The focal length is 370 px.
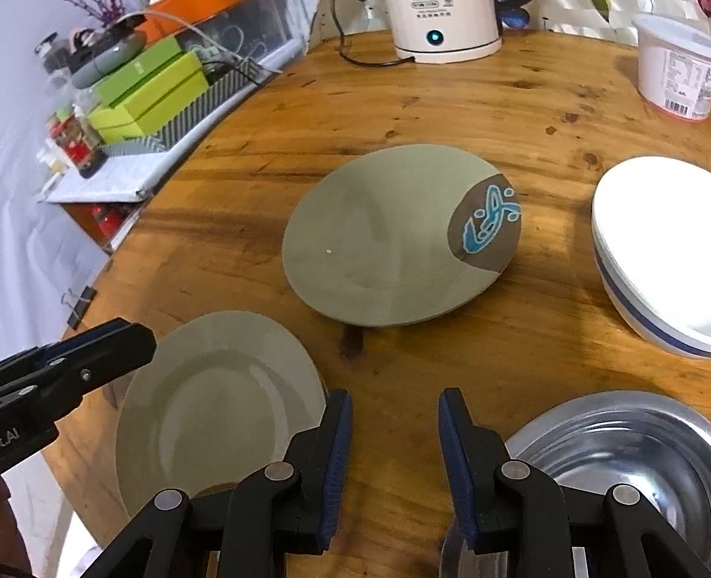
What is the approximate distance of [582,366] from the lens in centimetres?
15.6

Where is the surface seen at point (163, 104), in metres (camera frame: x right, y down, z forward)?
(-0.308, -0.289, 0.475)

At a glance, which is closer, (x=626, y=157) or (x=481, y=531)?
(x=481, y=531)

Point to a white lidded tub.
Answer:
(682, 69)

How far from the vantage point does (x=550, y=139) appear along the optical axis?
0.839 ft

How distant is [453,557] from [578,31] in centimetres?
63.4

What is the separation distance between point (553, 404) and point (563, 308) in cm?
5.4

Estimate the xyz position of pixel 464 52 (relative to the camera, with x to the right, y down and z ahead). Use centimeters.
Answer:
(12.5, -28.9, 37.0)

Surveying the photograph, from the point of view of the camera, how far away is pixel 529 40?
390 millimetres

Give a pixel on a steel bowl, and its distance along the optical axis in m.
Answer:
(627,473), 0.112 m

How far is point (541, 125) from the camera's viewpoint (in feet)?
0.879

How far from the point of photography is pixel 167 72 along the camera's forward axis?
0.453 meters

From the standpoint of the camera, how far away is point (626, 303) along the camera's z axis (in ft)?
0.393

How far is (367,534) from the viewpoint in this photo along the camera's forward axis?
0.144 meters

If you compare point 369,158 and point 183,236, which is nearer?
point 369,158

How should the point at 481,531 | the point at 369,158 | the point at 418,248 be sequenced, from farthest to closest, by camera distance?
the point at 369,158, the point at 418,248, the point at 481,531

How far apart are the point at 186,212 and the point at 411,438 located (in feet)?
1.011

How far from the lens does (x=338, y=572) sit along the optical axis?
13.7cm

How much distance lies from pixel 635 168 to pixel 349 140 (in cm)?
24.7
